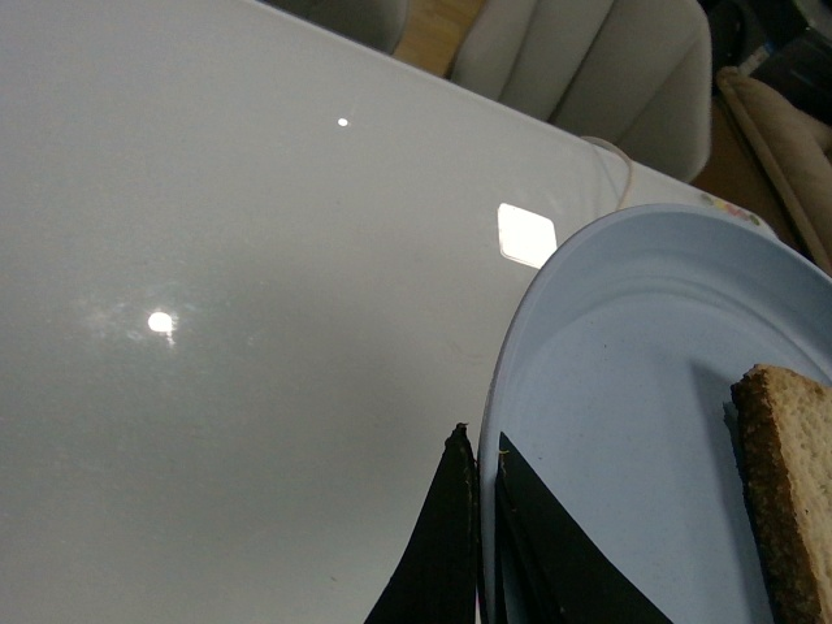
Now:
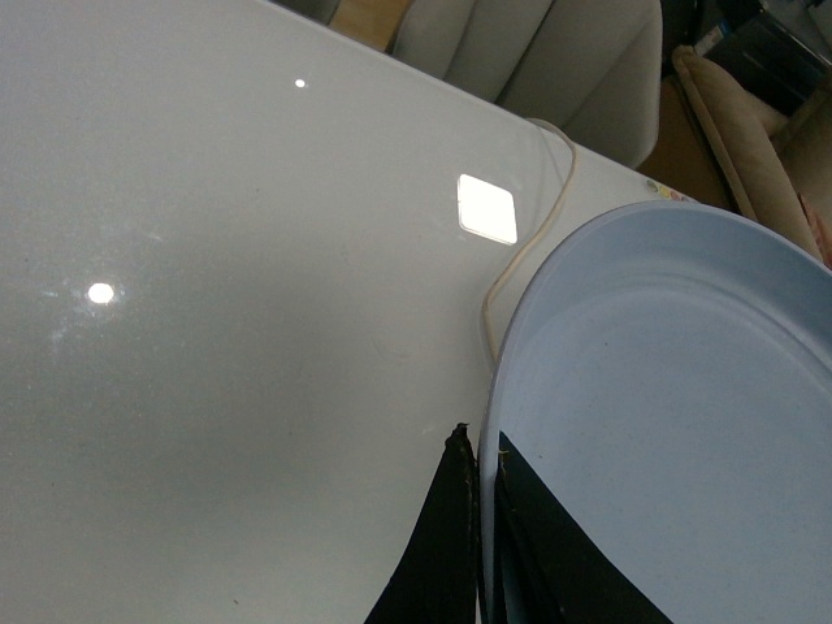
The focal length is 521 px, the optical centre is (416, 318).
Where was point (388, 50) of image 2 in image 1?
[445, 76]
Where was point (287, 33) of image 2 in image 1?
[357, 61]
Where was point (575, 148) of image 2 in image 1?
[630, 164]
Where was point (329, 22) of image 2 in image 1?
[393, 52]
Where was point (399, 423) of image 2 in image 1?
[476, 419]
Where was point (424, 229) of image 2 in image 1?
[490, 238]
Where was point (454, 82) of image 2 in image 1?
[507, 105]
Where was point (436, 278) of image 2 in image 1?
[503, 284]
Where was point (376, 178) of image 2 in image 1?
[443, 191]
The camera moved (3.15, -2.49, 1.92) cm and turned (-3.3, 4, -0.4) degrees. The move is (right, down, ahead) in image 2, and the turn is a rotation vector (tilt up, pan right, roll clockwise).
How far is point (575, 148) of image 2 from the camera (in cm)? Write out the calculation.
Same point in image 1: (630, 164)
Lens distortion: small
Without the rotation = (630, 164) rotated by (3.3, -4, 0.4) degrees = (593, 137)
Disparity in x = 593 - 575 = 18 px
Pixels from centre = 593 - 416 = 177 px
Depth = (focal length * move right - pixels from centre * move ahead) / disparity = (521 * 3.15 - 177 * 1.92) / 18 = (1641.15 - 339.84) / 18 = 1301.31 / 18 = 72.3 cm
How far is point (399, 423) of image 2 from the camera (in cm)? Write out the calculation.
Same point in image 1: (476, 419)
Lens distortion: small
Without the rotation = (476, 419) rotated by (3.3, -4, 0.4) degrees = (438, 388)
Disparity in x = 438 - 399 = 39 px
Pixels from centre = 438 - 416 = 22 px
Depth = (focal length * move right - pixels from centre * move ahead) / disparity = (521 * 3.15 - 22 * 1.92) / 39 = (1641.15 - 42.24) / 39 = 1598.91 / 39 = 41.0 cm
